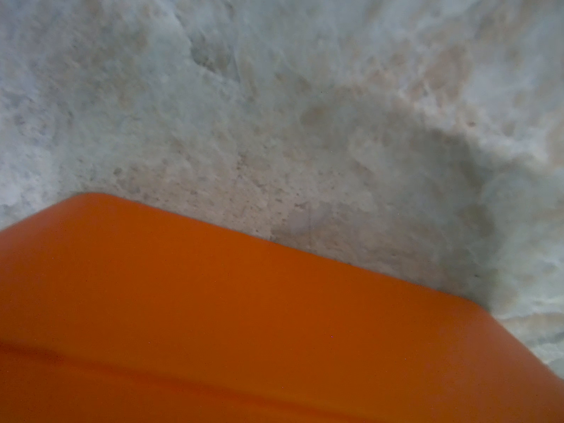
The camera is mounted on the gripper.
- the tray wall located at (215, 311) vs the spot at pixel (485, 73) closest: the tray wall located at (215, 311)
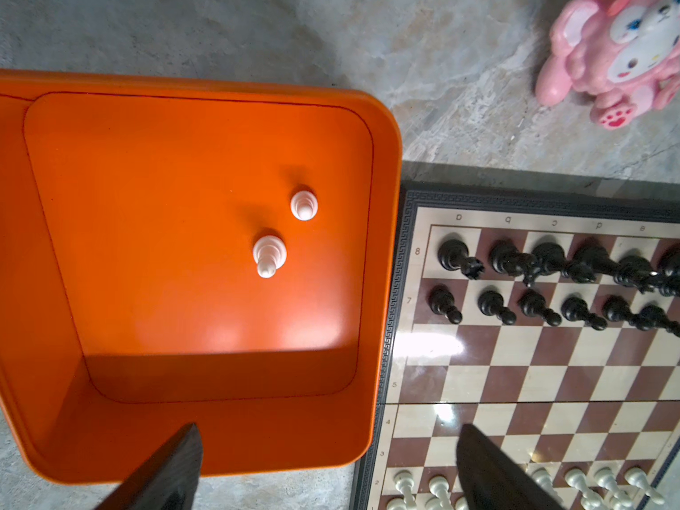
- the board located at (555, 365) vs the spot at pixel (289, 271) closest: the spot at pixel (289, 271)
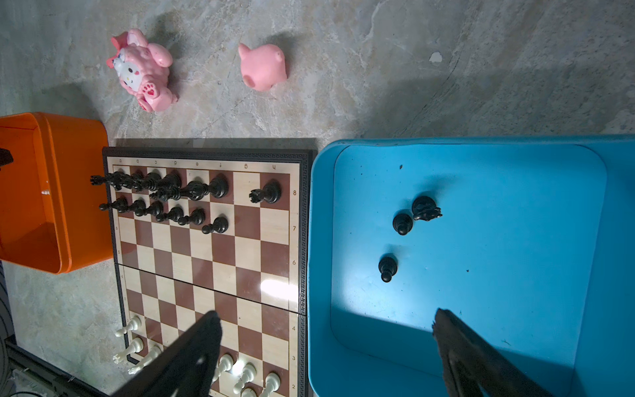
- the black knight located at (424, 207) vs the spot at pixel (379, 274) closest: the black knight located at (424, 207)
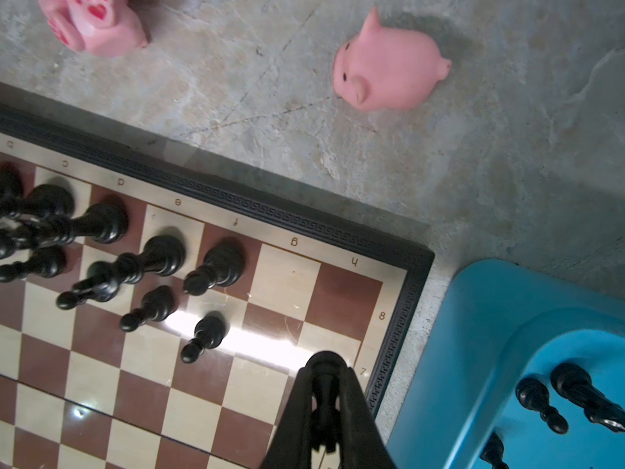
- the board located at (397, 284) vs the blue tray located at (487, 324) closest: the blue tray
